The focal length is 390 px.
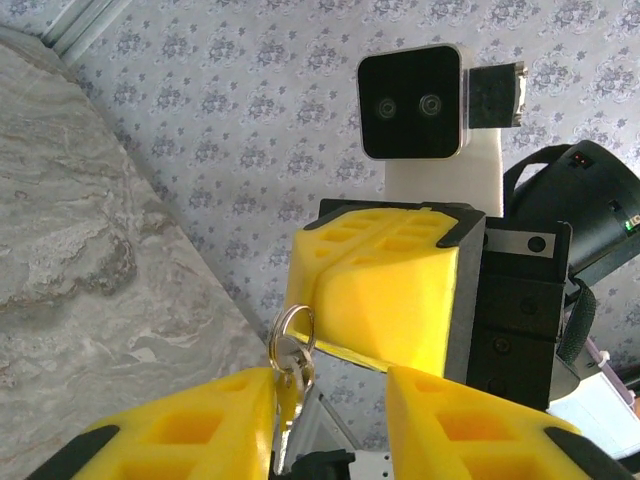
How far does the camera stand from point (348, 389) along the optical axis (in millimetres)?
761

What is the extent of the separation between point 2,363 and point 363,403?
23.21 inches

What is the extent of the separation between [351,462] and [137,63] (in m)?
0.72

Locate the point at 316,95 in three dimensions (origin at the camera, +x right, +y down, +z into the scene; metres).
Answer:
(-0.014, -0.242, 0.652)

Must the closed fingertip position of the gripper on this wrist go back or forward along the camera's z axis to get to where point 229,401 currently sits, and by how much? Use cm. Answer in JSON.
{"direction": "back", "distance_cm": 2.1}

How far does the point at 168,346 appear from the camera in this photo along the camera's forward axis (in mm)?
514

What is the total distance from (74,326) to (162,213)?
0.921ft

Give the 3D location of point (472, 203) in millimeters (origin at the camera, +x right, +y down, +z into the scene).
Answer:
(59, -15, 156)

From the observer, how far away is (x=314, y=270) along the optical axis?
0.299 feet

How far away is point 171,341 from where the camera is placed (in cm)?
52.2

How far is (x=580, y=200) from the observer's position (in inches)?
7.57

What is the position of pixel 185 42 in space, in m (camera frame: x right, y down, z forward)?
(-0.241, -0.343, 0.672)

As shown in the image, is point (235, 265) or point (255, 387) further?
point (235, 265)

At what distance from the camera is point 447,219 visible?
0.419 ft

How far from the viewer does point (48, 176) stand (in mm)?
500

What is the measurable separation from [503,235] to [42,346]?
0.43m

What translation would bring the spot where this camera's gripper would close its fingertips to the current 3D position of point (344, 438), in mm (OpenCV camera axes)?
(36, 344, 654)

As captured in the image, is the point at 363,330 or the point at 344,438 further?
the point at 344,438

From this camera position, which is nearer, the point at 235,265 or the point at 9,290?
the point at 9,290

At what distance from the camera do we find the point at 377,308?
92 mm

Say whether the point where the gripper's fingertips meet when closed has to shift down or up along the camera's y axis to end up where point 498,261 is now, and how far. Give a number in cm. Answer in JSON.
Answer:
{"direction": "up", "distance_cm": 2.7}

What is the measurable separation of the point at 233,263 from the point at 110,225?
0.814 feet

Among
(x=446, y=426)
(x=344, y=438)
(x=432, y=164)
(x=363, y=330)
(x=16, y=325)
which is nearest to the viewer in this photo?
(x=446, y=426)

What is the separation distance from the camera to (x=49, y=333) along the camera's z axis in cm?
39.2

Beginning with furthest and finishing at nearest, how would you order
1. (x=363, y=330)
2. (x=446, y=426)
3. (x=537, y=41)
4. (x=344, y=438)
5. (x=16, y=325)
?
1. (x=344, y=438)
2. (x=537, y=41)
3. (x=16, y=325)
4. (x=363, y=330)
5. (x=446, y=426)

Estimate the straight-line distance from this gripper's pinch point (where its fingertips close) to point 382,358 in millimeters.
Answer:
14

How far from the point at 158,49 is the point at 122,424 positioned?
2.512 feet
